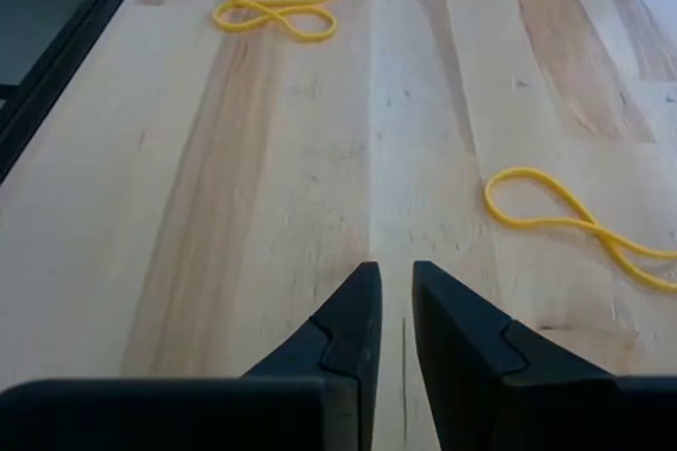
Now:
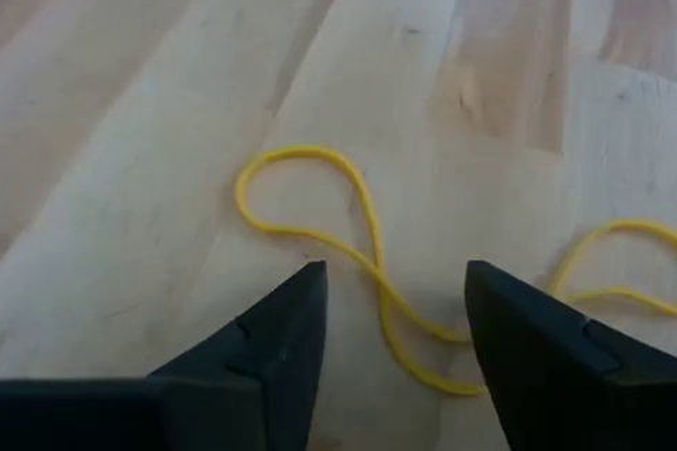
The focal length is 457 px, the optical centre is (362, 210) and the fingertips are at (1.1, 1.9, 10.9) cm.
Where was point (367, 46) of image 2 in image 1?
[501, 99]
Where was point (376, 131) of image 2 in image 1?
[542, 151]
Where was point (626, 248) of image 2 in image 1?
out of view
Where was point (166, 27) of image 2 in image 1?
[364, 111]
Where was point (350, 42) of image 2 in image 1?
[489, 99]
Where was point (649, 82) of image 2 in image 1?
out of view
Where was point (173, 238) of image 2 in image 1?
[466, 242]
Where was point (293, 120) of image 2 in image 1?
[487, 156]
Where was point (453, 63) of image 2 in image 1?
[560, 100]
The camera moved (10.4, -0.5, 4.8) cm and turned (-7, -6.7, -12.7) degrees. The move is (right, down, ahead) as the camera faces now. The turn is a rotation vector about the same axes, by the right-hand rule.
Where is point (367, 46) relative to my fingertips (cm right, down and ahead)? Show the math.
Match in image 1: (501, 99)
Lens distortion: small
Corrected for the turn = (501, 99) rotated by (7, 6.7, 12.7) degrees = (597, 74)
Shift in x = 597 - 367 = 230 px
Pixels from centre = 597 - 362 = 235 px
Depth = (focal length * move right - pixels from centre * move ahead) / shift = (457 * 10.4 - 235 * 4.8) / 230 = (4752.8 - 1128) / 230 = 3624.8 / 230 = 15.8 cm
Right of the camera = (x - centre x) * depth / focal length = (367 - 362) * 15.8 / 457 = 0.2 cm
Down from the camera = (y - centre y) * depth / focal length = (46 - 210) * 15.8 / 457 = -5.7 cm
From the fingertips = (right, down, depth) - fingertips = (0.2, -5.7, 15.8) - (1.1, 1.9, 10.9) = (-0.9, -7.6, 4.9) cm
Between the fingers? no
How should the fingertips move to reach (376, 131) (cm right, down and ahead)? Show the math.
Match in image 1: (542, 151)
Lens distortion: small
Corrected for the turn = (542, 151) rotated by (7, 6.7, 12.7) degrees = (627, 139)
Shift in x = 627 - 376 = 251 px
Pixels from centre = 627 - 362 = 265 px
Depth = (focal length * move right - pixels from centre * move ahead) / shift = (457 * 10.4 - 265 * 4.8) / 251 = (4752.8 - 1272) / 251 = 3480.8 / 251 = 13.9 cm
Right of the camera = (x - centre x) * depth / focal length = (376 - 362) * 13.9 / 457 = 0.4 cm
Down from the camera = (y - centre y) * depth / focal length = (131 - 210) * 13.9 / 457 = -2.4 cm
From the fingertips = (right, down, depth) - fingertips = (0.4, -2.4, 13.9) - (1.1, 1.9, 10.9) = (-0.7, -4.3, 3.0) cm
Between the fingers? no
